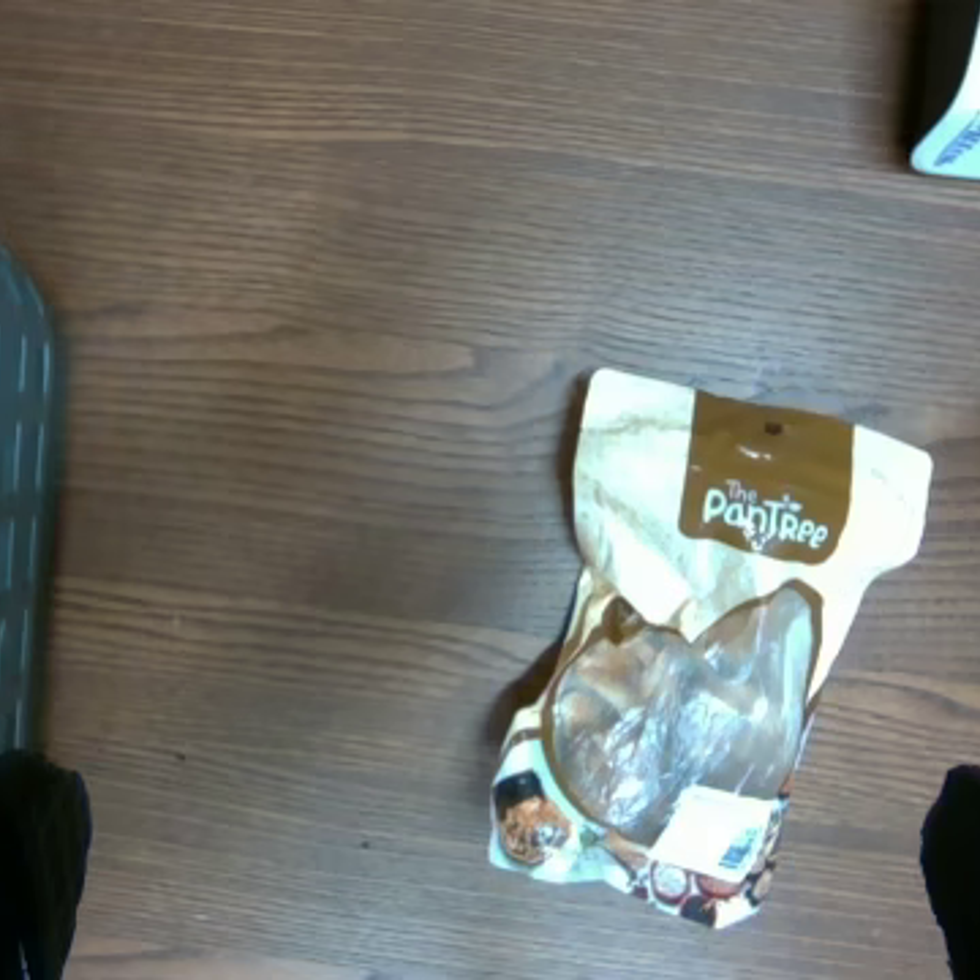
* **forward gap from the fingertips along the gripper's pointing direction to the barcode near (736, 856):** 19.6 centimetres
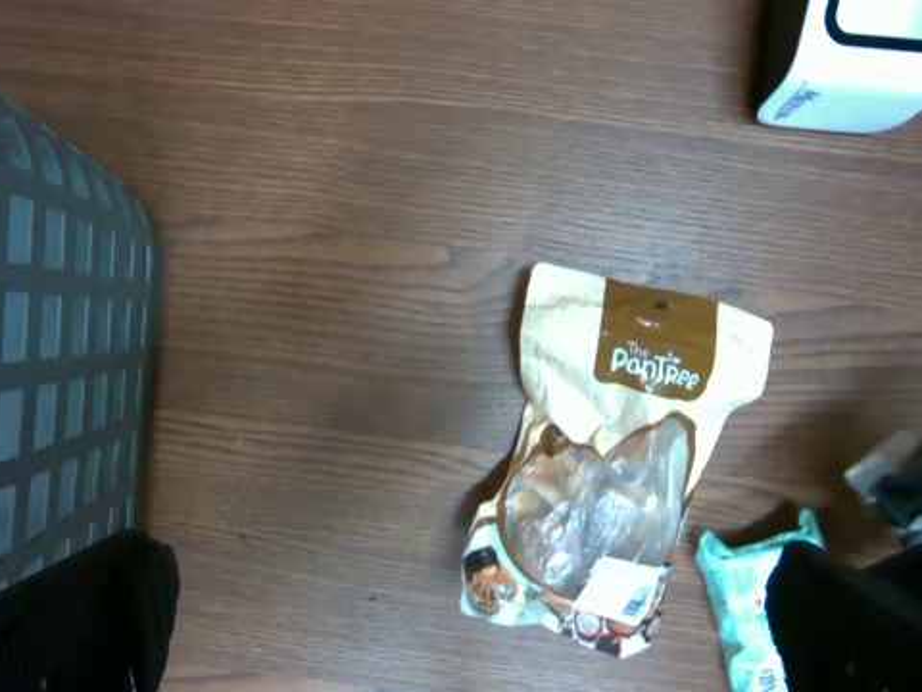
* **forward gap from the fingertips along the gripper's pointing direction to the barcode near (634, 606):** 19.5 centimetres
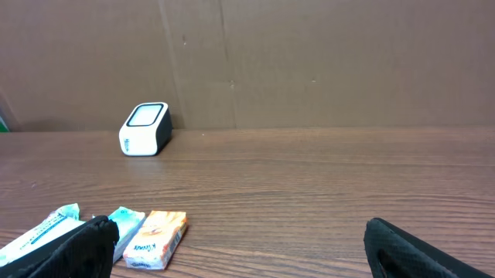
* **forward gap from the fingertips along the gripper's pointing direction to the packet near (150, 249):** 13.7 centimetres
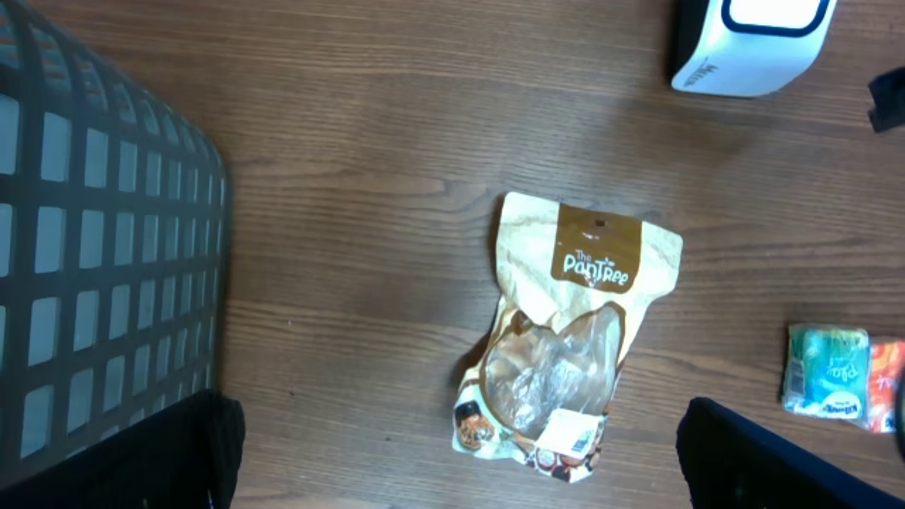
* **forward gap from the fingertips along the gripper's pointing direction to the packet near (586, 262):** 24.0 centimetres
